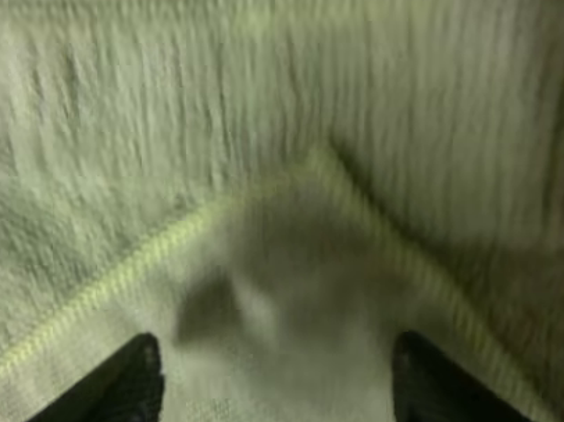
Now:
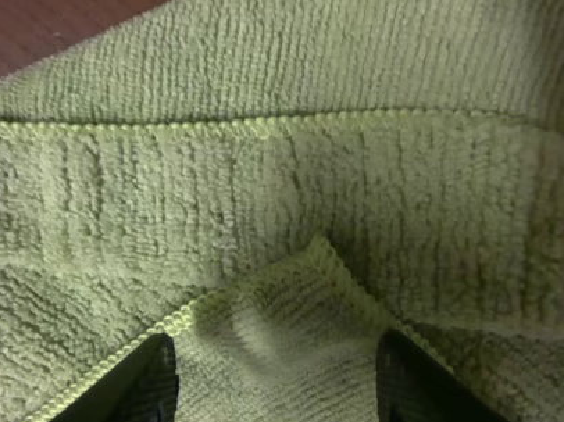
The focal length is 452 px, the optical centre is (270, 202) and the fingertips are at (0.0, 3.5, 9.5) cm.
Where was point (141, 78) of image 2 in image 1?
out of view
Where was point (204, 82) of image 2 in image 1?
out of view
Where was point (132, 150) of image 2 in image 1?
[106, 38]
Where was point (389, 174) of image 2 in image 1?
[398, 59]
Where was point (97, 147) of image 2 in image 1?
[67, 35]
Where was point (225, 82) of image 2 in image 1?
out of view
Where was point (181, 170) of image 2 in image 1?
[162, 61]
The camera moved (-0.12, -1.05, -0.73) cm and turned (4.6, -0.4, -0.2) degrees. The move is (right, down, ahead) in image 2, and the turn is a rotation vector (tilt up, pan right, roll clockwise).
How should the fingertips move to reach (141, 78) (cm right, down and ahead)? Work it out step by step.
Same point in image 1: out of view, so can't triangulate
Depth by eye ≈ 9.9 cm
Right of the camera = (x − centre x) × depth ÷ focal length = (141 − 270) × 9.9 ÷ 452 = -2.8 cm
Down from the camera = (y − centre y) × depth ÷ focal length = (78 − 202) × 9.9 ÷ 452 = -2.7 cm
Offset = (right, down, depth) − fingertips = (-2.8, -2.7, 9.9) − (0.0, 3.5, 9.5) = (-2.8, -6.2, 0.4) cm
Between the fingers? no
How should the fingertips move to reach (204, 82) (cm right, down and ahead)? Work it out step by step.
Same point in image 1: out of view, so can't triangulate
Depth by eye ≈ 9.6 cm
Right of the camera = (x − centre x) × depth ÷ focal length = (204 − 270) × 9.6 ÷ 452 = -1.4 cm
Down from the camera = (y − centre y) × depth ÷ focal length = (82 − 202) × 9.6 ÷ 452 = -2.5 cm
Offset = (right, down, depth) − fingertips = (-1.4, -2.5, 9.6) − (0.0, 3.5, 9.5) = (-1.4, -6.0, 0.1) cm
Between the fingers? no
